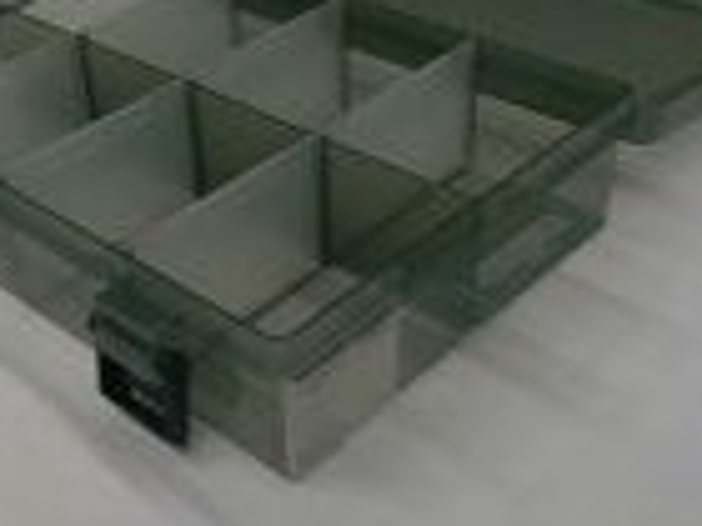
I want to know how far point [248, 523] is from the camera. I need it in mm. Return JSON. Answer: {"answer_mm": 225}
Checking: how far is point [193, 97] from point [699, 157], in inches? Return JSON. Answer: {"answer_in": 5.8}
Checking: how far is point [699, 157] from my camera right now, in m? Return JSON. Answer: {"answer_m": 0.331}
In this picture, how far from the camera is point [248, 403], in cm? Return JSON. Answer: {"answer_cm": 22.5}
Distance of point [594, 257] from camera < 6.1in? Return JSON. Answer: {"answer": false}
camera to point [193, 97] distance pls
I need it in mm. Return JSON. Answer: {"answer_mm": 297}
